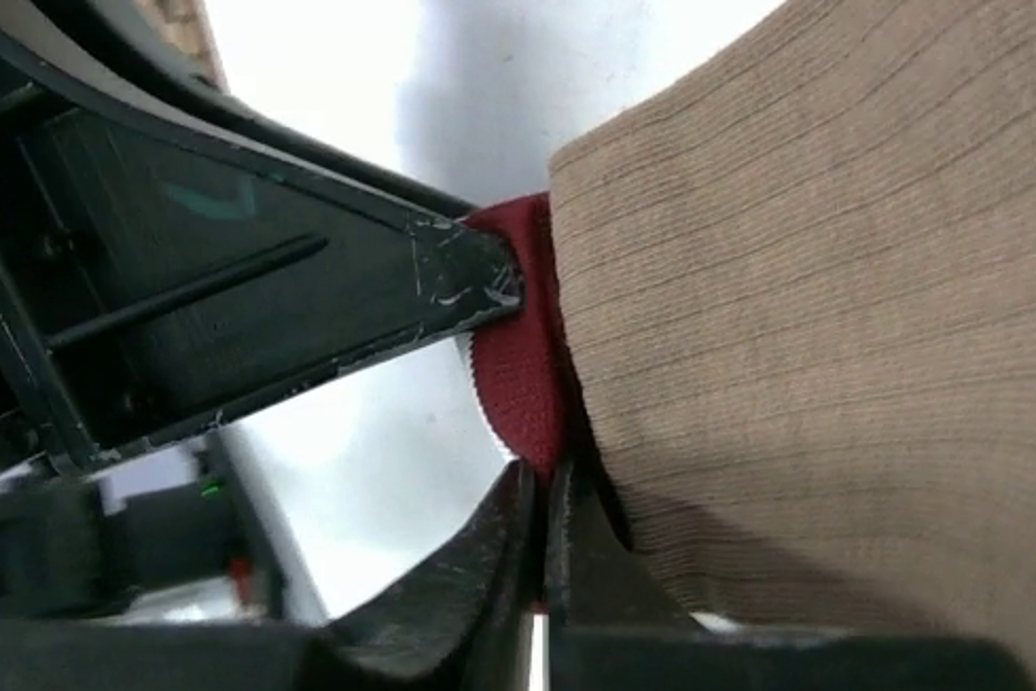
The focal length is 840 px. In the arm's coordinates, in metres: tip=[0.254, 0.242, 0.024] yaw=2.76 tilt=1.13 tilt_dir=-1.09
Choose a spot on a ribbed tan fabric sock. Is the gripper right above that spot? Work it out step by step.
Ribbed tan fabric sock: pixel (897, 274)
Where the gripper would land: (625, 464)
Error right in the image ≈ 0.055 m
Error up in the image ≈ 0.042 m
Image right, in the arm's axes = (cos(yaw), sin(yaw)) = (cos(2.76), sin(2.76)) = (-0.928, 0.372)
Image up, in the arm's axes = (-sin(yaw), cos(yaw)) = (-0.372, -0.928)
Move = error right × image right + error up × image up = 0.055 × (-0.928, 0.372) + 0.042 × (-0.372, -0.928) = (-0.067, -0.019) m
New position = tip + move = (0.254, 0.242) + (-0.067, -0.019) = (0.187, 0.223) m
Length of the move = √((-0.067)² + (-0.019)²) = 0.070 m
Lined up (within 0.02 m)? 0.070 ≥ 0.02, so no
